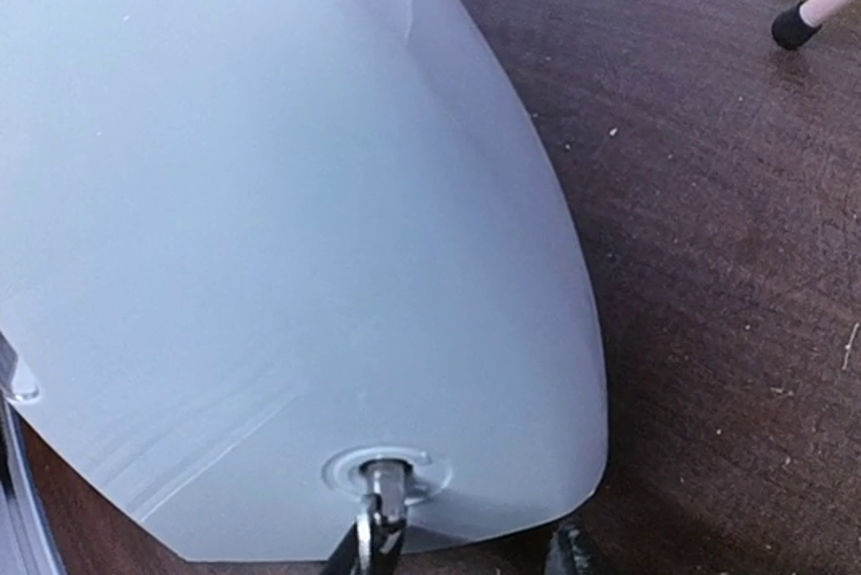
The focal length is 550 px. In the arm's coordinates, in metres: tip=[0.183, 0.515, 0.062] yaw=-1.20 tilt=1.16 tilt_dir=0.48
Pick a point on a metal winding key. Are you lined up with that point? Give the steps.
Metal winding key: pixel (380, 482)
Going straight down, the gripper lands at: (466, 545)
Offset right in the image ≈ -0.006 m
Offset up in the image ≈ 0.004 m
Image right, in the arm's axes = (cos(yaw), sin(yaw)) = (cos(-1.20), sin(-1.20)) = (0.362, -0.932)
Image up, in the arm's axes = (-sin(yaw), cos(yaw)) = (0.932, 0.362)
Move = offset right · image right + offset up · image up = -0.006 · (0.362, -0.932) + 0.004 · (0.932, 0.362) = (0.002, 0.007) m
Goal = tip + move = (0.183, 0.515) + (0.002, 0.007) = (0.185, 0.522) m
Distance to move = √(0.002² + 0.007²) = 0.007 m
Lined up (within 0.02 m)? 0.007 < 0.02, so yes
